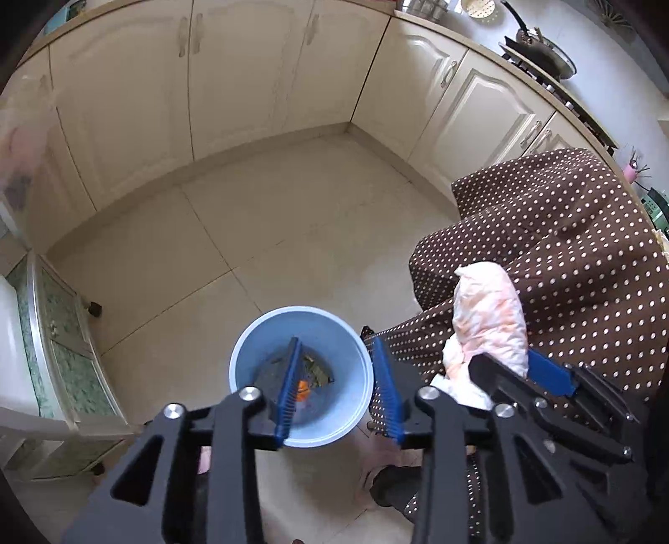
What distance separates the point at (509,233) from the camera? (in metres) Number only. 0.254
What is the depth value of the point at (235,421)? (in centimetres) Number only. 6.3
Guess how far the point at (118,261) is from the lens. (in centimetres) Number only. 61.6
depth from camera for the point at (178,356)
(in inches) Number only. 22.2
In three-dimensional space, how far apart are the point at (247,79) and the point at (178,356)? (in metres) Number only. 0.902
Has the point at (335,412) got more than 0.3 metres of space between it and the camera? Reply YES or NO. YES
